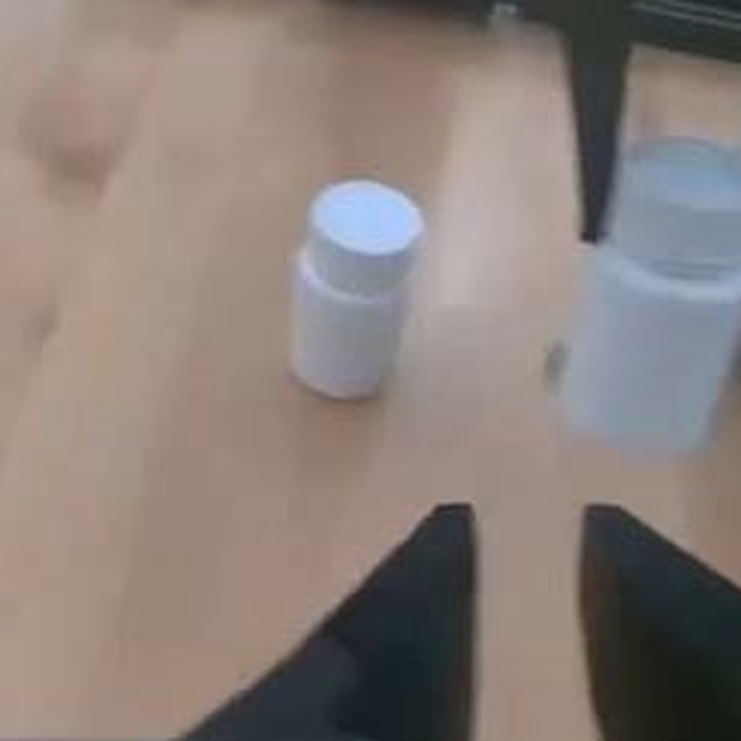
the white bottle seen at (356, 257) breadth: 36 millimetres
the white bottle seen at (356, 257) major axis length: 77 millimetres
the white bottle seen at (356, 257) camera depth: 306 millimetres
